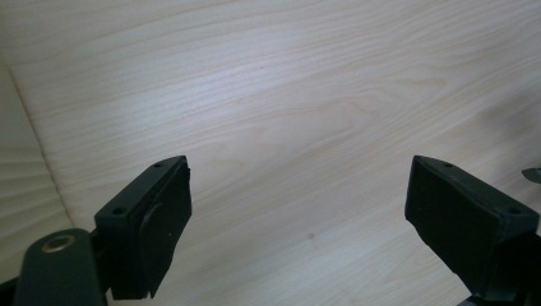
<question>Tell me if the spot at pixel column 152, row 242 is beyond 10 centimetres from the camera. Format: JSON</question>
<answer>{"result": false}</answer>
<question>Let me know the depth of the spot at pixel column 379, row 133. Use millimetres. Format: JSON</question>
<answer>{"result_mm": 275}</answer>
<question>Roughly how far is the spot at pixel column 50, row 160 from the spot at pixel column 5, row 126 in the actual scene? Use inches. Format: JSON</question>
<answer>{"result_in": 1.6}</answer>
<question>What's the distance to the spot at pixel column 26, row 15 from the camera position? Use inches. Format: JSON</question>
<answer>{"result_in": 7.5}</answer>
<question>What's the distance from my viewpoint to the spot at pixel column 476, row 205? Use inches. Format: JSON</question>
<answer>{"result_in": 2.7}</answer>
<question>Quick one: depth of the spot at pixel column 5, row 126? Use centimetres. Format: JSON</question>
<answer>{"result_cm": 15.9}</answer>
